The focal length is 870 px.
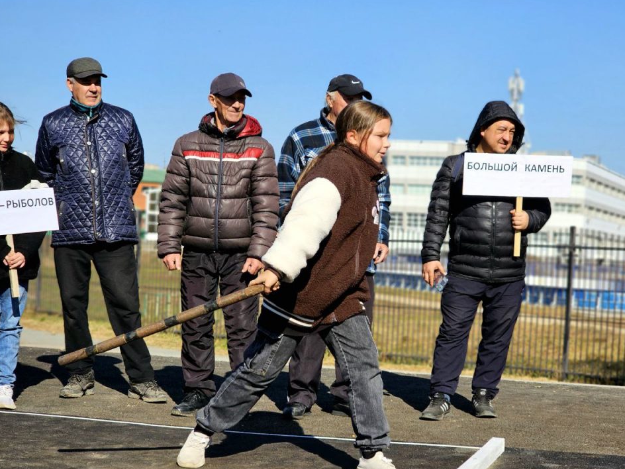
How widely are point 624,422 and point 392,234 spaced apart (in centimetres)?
1363

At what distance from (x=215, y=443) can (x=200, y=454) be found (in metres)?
0.60

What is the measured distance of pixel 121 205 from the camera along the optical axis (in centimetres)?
666

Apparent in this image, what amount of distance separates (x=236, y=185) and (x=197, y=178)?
0.29m

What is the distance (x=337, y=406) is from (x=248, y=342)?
855 mm

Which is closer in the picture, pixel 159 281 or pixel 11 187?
pixel 11 187

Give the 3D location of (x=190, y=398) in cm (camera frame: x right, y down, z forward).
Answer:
(-87, 117, 624)

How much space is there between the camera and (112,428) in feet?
18.1

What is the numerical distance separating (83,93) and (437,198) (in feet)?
9.16

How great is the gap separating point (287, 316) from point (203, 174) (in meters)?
2.02

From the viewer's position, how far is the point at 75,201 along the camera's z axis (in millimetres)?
6576

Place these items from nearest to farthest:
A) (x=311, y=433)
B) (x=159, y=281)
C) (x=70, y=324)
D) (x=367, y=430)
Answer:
(x=367, y=430) < (x=311, y=433) < (x=70, y=324) < (x=159, y=281)

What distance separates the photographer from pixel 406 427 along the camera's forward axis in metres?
6.05

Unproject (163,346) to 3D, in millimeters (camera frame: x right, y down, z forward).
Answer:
(-1984, 1482, 11618)

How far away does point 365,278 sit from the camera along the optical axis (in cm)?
479

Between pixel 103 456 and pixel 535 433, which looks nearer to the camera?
pixel 103 456

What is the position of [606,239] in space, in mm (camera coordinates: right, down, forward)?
(4295, 72, 12754)

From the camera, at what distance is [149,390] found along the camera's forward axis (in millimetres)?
6664

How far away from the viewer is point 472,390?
22.5 feet

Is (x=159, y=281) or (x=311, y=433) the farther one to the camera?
(x=159, y=281)

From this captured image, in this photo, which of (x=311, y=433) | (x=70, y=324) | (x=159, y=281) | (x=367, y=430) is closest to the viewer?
(x=367, y=430)

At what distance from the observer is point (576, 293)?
13004 millimetres

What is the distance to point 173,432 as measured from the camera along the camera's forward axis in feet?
18.0
